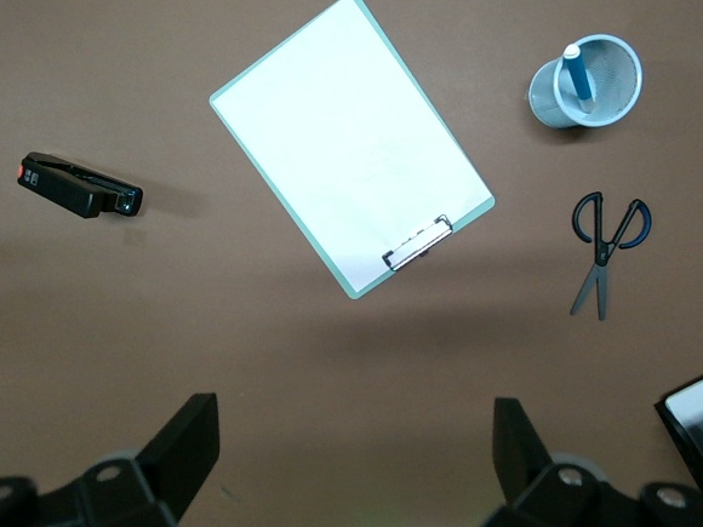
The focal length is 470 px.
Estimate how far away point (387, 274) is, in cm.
59.6
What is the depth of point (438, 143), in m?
0.573
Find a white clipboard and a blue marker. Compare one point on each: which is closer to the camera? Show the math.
White clipboard: pixel (330, 114), depth ~ 57.1 cm
Blue marker: pixel (572, 57), depth ~ 45.0 cm
Depths: 45.0 < 57.1
Closer: blue marker
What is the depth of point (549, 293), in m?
0.598
